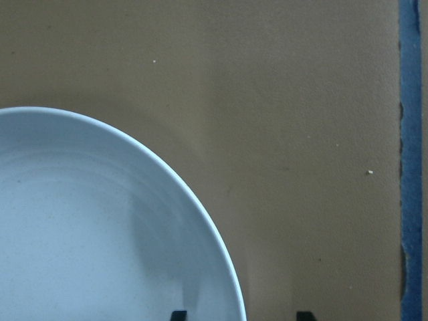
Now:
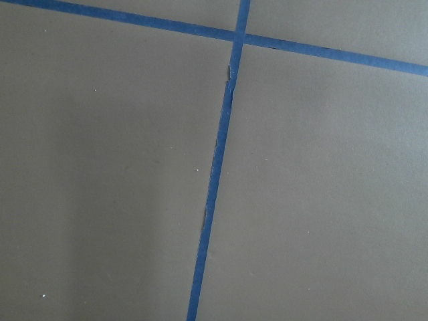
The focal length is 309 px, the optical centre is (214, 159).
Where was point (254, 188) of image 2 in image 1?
out of view
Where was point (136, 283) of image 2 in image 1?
out of view
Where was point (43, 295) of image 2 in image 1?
out of view
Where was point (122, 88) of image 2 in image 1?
[200, 46]
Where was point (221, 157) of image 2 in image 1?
[418, 137]
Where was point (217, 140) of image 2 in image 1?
[401, 103]
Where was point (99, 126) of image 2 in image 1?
[172, 122]
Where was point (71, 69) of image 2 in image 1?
[112, 35]
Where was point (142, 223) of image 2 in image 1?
[277, 292]
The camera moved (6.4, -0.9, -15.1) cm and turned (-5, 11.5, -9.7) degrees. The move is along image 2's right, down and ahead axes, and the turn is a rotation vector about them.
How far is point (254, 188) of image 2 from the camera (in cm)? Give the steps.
Same point in image 1: out of view, so can't triangulate
Depth by eye ~ 32.7 cm
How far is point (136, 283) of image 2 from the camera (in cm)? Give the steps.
Same point in image 1: out of view, so can't triangulate
Depth by eye ~ 32.9 cm
